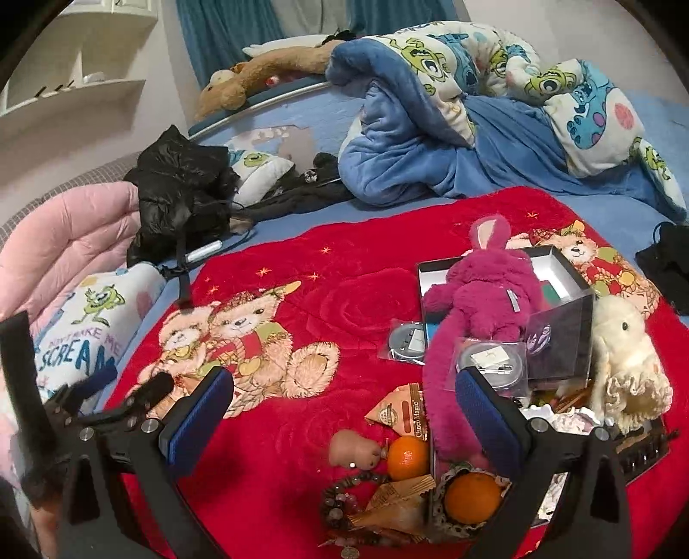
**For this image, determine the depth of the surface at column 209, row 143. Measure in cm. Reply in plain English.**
104.9 cm, roughly.

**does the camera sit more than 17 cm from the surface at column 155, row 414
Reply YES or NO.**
YES

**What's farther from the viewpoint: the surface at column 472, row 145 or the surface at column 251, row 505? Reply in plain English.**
The surface at column 472, row 145.

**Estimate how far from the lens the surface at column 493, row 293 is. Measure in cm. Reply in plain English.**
Close to 20.5 cm.

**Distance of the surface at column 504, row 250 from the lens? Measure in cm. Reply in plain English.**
I'd estimate 22.5 cm.

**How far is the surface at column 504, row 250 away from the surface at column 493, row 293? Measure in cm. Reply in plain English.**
5.4 cm

